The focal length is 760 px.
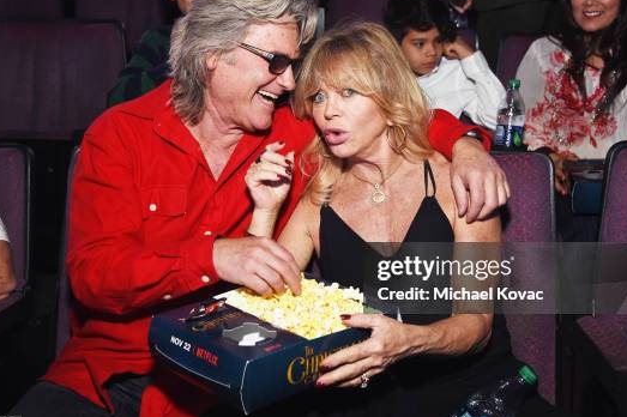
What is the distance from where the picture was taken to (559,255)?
1.81m

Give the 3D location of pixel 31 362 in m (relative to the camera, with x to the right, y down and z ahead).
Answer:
(-0.63, 0.35, 1.70)

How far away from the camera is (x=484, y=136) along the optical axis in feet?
5.79

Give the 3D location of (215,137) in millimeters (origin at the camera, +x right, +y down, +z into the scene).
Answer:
(-227, -165, 1745)

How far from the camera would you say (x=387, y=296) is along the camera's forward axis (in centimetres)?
165

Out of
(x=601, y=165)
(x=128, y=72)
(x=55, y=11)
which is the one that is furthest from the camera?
(x=55, y=11)

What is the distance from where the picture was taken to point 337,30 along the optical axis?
1.67 meters

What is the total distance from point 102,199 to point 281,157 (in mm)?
386

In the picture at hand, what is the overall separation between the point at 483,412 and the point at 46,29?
2.57 m

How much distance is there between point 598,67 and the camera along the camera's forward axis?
277cm

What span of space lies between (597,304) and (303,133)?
0.80m

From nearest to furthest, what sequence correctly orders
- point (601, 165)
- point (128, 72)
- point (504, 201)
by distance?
point (504, 201)
point (601, 165)
point (128, 72)

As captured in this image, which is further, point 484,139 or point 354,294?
point 484,139

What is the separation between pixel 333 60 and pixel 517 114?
1.51 metres

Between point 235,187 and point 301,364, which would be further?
point 235,187

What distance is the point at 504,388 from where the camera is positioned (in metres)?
1.59

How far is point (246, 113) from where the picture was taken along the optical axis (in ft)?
5.48

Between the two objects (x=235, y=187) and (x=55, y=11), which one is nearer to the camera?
(x=235, y=187)

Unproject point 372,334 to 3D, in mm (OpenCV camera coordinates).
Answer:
(101, 218, 1315)

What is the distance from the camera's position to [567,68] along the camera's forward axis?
2.74 meters

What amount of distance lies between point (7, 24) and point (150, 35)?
2.44ft

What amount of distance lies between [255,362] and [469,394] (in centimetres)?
64

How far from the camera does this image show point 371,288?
5.42 feet
